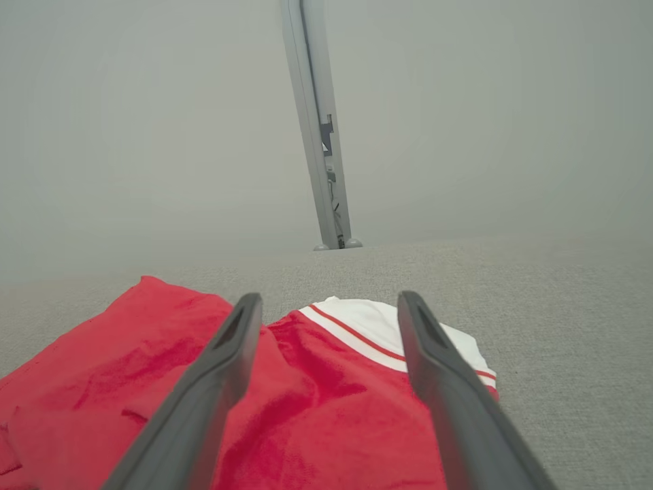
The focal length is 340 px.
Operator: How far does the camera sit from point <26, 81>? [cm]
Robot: I'd estimate 65.2 centimeters.
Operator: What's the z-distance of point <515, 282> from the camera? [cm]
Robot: Around 31.6 centimeters.
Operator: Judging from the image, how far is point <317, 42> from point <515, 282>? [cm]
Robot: Straight line: 52.2 centimeters.
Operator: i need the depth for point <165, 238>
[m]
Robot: 0.775 meters from the camera.
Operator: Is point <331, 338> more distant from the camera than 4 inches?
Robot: Yep.
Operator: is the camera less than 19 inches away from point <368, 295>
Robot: Yep.
